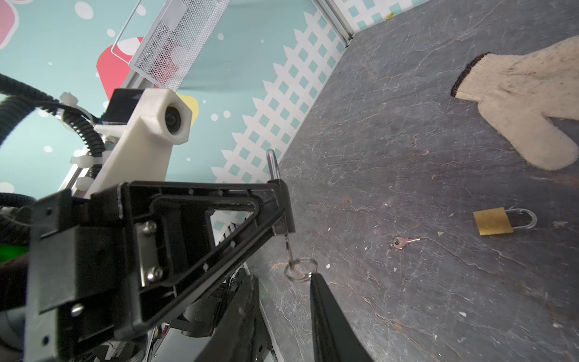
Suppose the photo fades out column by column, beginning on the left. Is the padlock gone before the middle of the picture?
no
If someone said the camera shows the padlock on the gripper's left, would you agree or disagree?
disagree
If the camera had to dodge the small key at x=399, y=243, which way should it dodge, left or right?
left
